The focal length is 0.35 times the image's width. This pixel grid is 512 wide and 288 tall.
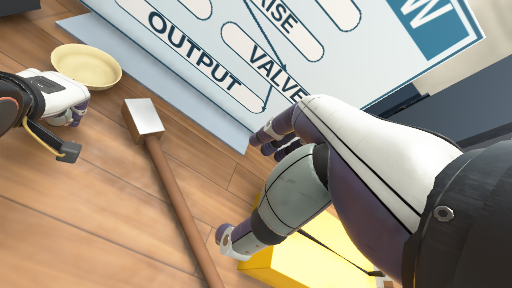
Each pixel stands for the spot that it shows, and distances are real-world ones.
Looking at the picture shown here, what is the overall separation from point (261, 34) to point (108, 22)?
418 millimetres

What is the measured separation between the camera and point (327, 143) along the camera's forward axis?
0.265 feet

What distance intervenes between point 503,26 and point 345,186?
3.388 metres

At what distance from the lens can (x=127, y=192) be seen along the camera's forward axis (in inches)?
14.96

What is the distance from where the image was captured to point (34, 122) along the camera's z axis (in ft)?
0.766

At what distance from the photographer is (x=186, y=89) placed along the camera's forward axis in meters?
0.584

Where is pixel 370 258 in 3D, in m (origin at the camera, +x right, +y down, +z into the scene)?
(0.035, 0.035, 0.058)

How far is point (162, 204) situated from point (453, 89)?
2.139m

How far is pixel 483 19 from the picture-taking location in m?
1.977

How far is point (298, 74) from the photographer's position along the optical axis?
493 millimetres

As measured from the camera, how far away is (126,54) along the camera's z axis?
511 mm

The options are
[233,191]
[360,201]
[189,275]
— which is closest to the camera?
[360,201]

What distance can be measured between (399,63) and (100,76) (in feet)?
2.225

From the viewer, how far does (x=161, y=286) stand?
0.346 metres

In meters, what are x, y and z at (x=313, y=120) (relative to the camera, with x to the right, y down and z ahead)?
(0.029, -0.012, 0.099)

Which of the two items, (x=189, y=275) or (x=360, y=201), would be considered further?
(x=189, y=275)

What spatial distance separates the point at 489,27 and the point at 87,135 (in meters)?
3.427

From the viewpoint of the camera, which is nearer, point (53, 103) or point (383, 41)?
point (53, 103)

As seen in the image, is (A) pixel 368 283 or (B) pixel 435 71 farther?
(B) pixel 435 71

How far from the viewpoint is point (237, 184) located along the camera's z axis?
0.553 m

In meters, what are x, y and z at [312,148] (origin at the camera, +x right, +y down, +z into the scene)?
(0.025, 0.002, 0.085)

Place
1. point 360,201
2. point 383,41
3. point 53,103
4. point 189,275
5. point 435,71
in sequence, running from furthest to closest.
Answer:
point 435,71 > point 383,41 > point 189,275 > point 53,103 > point 360,201

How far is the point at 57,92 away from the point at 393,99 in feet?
7.986
